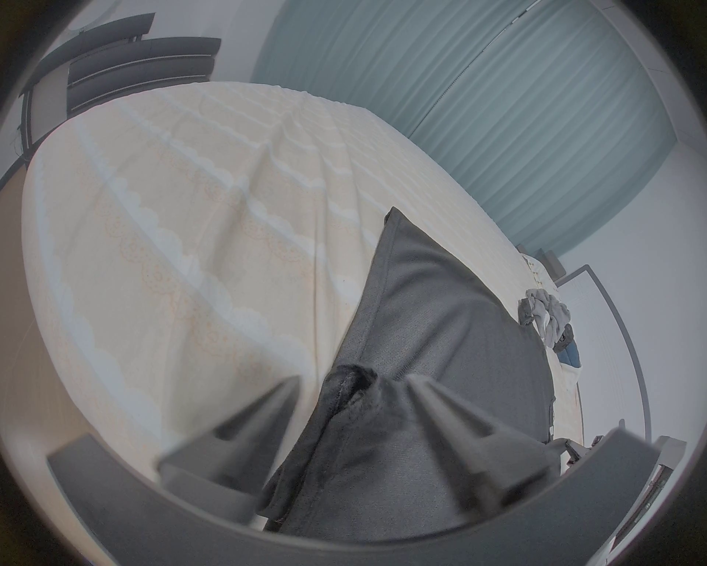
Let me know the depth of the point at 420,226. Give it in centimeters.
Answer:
29
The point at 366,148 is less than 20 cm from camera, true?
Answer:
nope
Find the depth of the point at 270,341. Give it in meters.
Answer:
0.10
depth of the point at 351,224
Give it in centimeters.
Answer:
19
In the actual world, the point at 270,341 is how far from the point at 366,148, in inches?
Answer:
17
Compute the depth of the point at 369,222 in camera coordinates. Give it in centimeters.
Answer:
22
